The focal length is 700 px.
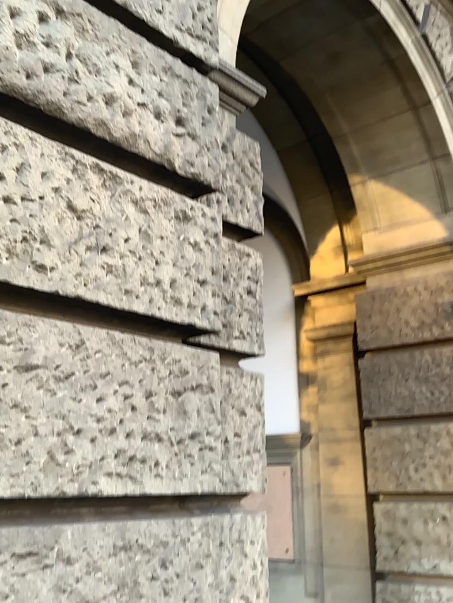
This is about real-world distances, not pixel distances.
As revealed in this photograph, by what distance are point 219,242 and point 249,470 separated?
32.7 inches

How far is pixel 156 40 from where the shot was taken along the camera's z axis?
238cm

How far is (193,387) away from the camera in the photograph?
2.24m

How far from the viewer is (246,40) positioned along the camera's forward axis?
188 inches

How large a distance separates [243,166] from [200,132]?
0.45 meters

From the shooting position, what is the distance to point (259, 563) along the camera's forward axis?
2621mm

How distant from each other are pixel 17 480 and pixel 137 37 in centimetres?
144

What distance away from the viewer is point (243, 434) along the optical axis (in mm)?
2583

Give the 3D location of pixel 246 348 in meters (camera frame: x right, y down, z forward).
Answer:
(0.08, 0.18, 2.71)

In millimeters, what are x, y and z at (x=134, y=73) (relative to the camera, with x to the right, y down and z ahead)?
(-300, -737, 2236)

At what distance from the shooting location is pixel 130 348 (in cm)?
205

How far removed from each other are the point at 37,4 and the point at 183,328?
1.06 metres

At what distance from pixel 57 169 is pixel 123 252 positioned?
310mm

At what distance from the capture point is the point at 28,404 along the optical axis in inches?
69.4

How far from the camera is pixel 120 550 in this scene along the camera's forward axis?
191cm

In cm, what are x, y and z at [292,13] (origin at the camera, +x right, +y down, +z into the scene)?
(43, -188, 448)

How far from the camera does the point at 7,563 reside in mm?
1648

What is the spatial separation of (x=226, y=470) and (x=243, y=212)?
1.02 metres
